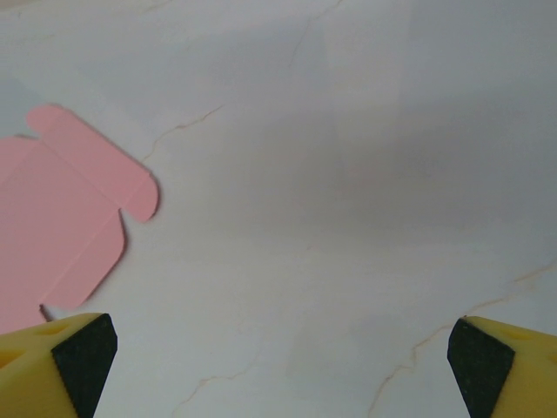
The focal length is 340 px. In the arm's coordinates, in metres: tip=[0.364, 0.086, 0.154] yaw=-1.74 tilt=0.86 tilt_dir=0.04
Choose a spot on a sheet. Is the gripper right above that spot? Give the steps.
Sheet: at (61, 218)
Spot straight below the gripper: (331, 336)
Error right in the image ~ -0.238 m
Error up in the image ~ 0.100 m
Image right, in the arm's axes = (cos(yaw), sin(yaw)) = (cos(-1.74), sin(-1.74)) = (-0.168, -0.986)
Image up, in the arm's axes = (-sin(yaw), cos(yaw)) = (0.986, -0.168)
Move = error right * image right + error up * image up = -0.238 * (-0.168, -0.986) + 0.100 * (0.986, -0.168) = (0.139, 0.218) m
Target = tip + move = (0.364, 0.086) + (0.139, 0.218) = (0.503, 0.304) m
Distance to move = sqrt(0.139**2 + 0.218**2) = 0.259 m
Lined up (within 0.02 m)? 0.259 >= 0.02, so no
